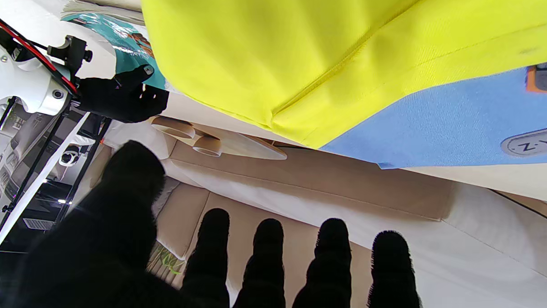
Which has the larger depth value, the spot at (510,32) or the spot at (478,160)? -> spot at (478,160)
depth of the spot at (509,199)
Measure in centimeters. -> 45.7
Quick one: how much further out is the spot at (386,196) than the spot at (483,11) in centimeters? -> 40.8
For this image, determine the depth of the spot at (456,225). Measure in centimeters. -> 46.7
